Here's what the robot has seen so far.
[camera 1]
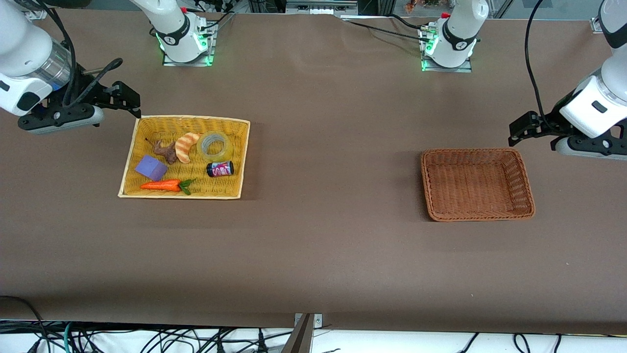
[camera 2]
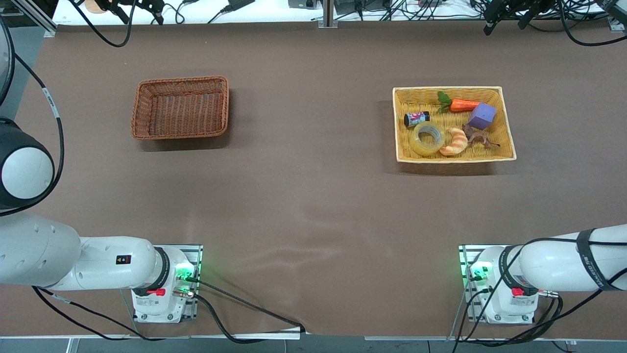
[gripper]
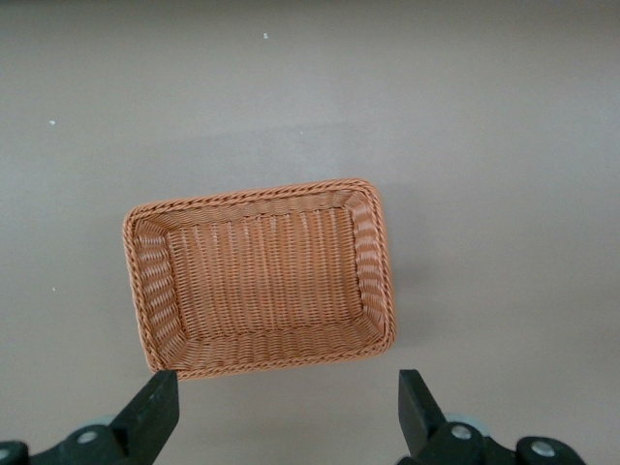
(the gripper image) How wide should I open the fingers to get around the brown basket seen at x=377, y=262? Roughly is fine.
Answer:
roughly 0.24 meters
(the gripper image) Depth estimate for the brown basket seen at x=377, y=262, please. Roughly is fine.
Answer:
roughly 0.50 meters
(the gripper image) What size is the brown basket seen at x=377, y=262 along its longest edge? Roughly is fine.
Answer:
roughly 0.34 meters
